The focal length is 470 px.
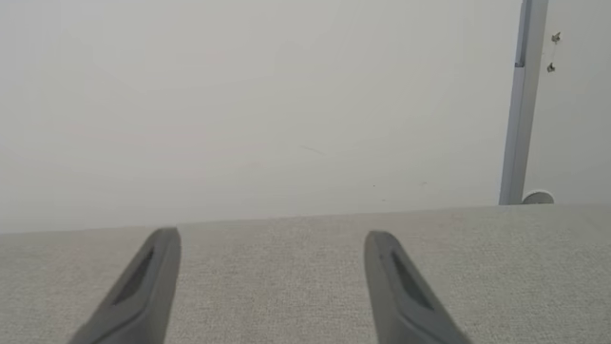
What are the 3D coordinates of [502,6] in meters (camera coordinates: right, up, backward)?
(0.227, 0.192, -0.562)

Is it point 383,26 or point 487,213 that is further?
point 383,26

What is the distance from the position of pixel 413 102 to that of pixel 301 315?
353 millimetres

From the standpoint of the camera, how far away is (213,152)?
0.625 meters

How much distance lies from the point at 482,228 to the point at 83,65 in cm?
49.2

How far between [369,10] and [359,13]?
0.037 ft

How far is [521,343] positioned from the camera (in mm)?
313

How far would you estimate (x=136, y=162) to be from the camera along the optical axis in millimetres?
628

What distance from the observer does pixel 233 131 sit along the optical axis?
0.614 meters

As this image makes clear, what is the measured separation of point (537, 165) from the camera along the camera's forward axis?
2.337 ft

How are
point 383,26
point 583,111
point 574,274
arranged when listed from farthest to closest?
point 583,111
point 383,26
point 574,274

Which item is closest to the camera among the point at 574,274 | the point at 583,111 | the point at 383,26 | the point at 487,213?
the point at 574,274

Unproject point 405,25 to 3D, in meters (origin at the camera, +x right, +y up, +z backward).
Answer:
(0.118, 0.174, -0.567)

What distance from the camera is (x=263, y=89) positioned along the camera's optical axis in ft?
1.945

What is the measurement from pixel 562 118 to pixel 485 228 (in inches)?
13.19

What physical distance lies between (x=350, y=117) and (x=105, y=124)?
1.052ft

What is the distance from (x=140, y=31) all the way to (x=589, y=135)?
0.625 meters

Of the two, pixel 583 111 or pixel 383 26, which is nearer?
pixel 383 26

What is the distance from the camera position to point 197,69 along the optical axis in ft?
1.901

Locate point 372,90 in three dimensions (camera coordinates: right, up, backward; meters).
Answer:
(0.084, 0.101, -0.597)

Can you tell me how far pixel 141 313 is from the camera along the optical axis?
0.087 meters

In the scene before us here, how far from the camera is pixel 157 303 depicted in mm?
91

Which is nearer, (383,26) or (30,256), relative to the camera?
(30,256)
